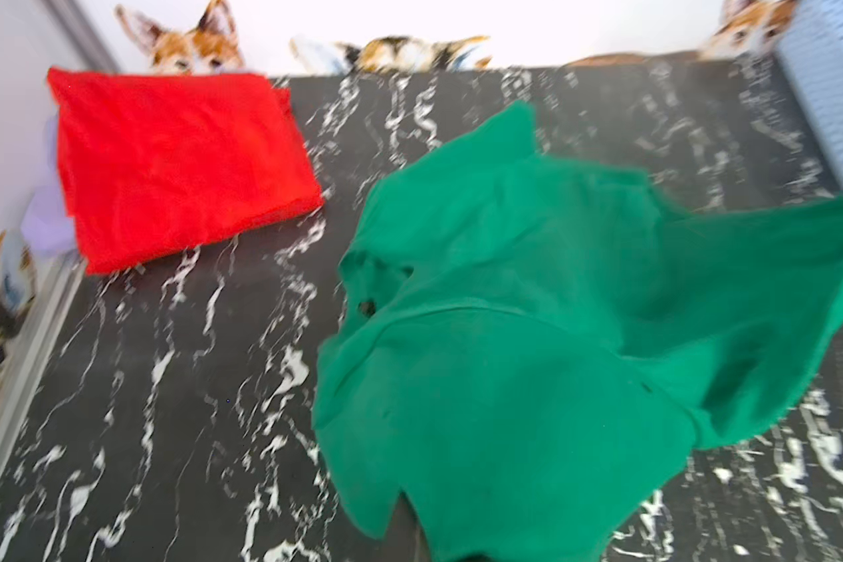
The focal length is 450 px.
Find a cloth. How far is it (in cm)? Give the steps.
Pixel: (182, 160)
Edges: (157, 76), (206, 243)
Size in pixels = sqrt((206 - 157)^2 + (243 - 76)^2) = 174 px
True size: about 18.5 cm
Depth = focal length * true size / size in pixels = 450 * 18.5 / 174 = 47.8 cm
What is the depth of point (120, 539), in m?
0.35
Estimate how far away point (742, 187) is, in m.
0.53
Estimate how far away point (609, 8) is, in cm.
61.4
